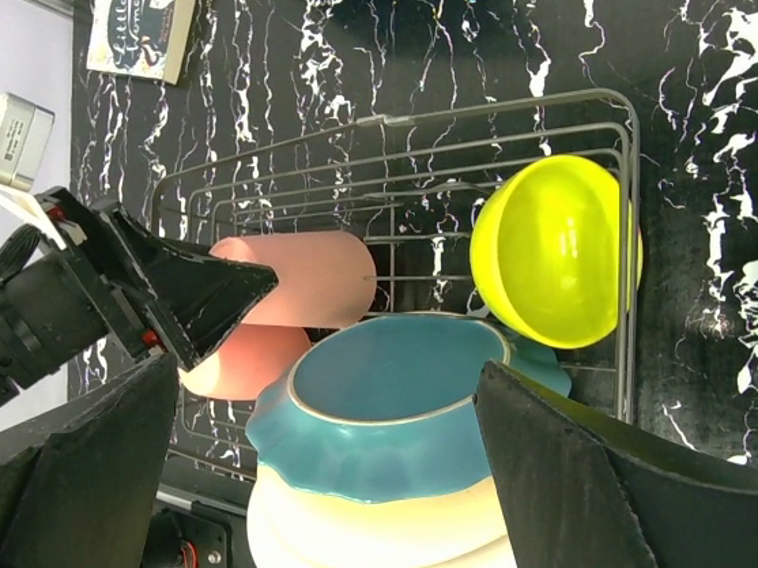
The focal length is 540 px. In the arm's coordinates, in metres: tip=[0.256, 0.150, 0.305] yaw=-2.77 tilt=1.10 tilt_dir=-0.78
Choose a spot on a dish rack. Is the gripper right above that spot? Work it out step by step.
Dish rack: pixel (406, 183)
Spot straight below the gripper: (584, 350)
Gap right in the picture: about -0.136 m
Gap up in the picture: about 0.145 m
Picture right, in the arm's axes = (cos(yaw), sin(yaw)) = (cos(-2.77), sin(-2.77)) = (-0.932, -0.363)
Picture up, in the arm's axes = (-sin(yaw), cos(yaw)) = (0.363, -0.932)
Move = gap right * picture right + gap up * picture up = -0.136 * (-0.932, -0.363) + 0.145 * (0.363, -0.932) = (0.179, -0.086) m
Goal = tip + move = (0.256, 0.150) + (0.179, -0.086) = (0.435, 0.064) m
Distance to move = sqrt(0.179^2 + (-0.086)^2) = 0.199 m
Lined up (within 0.02 m)? 0.199 >= 0.02, so no
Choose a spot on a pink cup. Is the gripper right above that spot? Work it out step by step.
Pink cup: pixel (324, 269)
Spot straight below the gripper: (584, 350)
Gap right in the picture: about -0.161 m
Gap up in the picture: about 0.064 m
Picture right, in the arm's axes = (cos(yaw), sin(yaw)) = (cos(-2.77), sin(-2.77)) = (-0.932, -0.363)
Picture up, in the arm's axes = (-sin(yaw), cos(yaw)) = (0.363, -0.932)
Move = gap right * picture right + gap up * picture up = -0.161 * (-0.932, -0.363) + 0.064 * (0.363, -0.932) = (0.173, -0.001) m
Goal = tip + move = (0.256, 0.150) + (0.173, -0.001) = (0.429, 0.149) m
Distance to move = sqrt(0.173^2 + (-0.001)^2) = 0.173 m
Lined up (within 0.02 m)? 0.173 >= 0.02, so no
